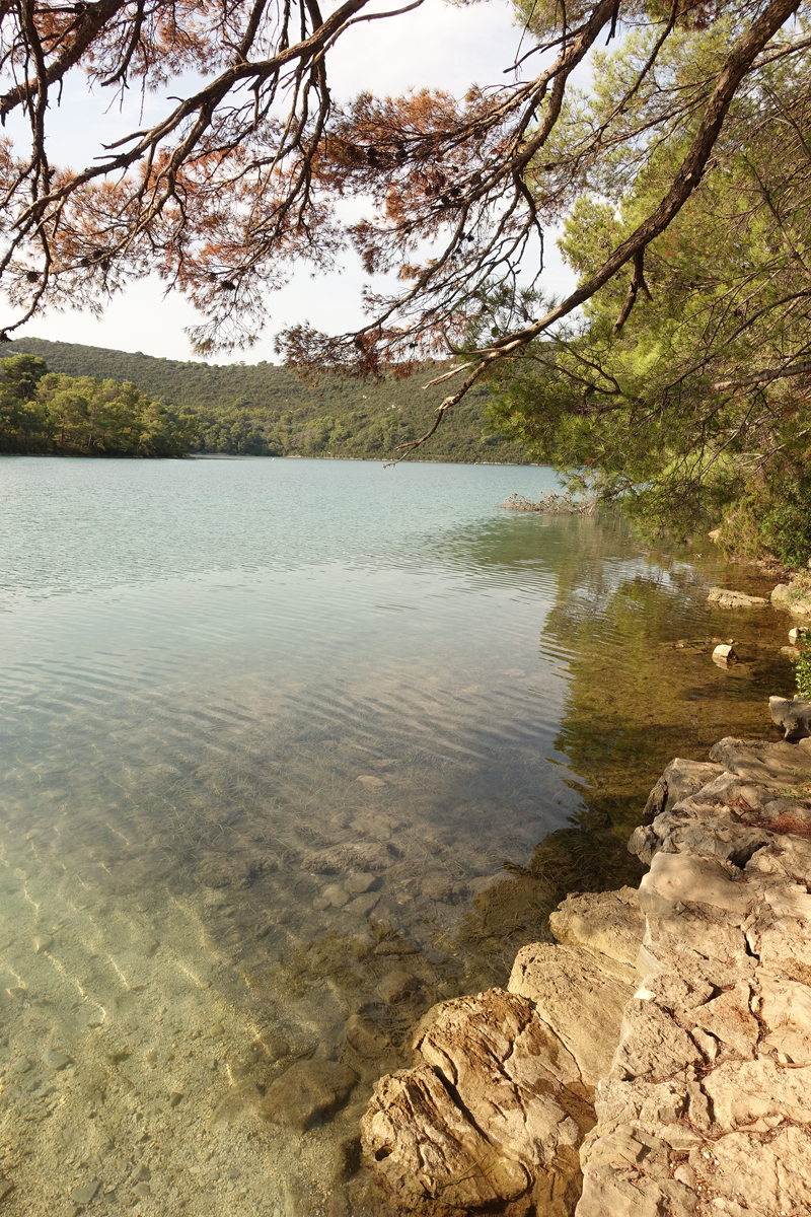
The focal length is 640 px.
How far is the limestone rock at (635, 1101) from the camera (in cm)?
243.8
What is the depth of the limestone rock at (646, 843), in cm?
489.1
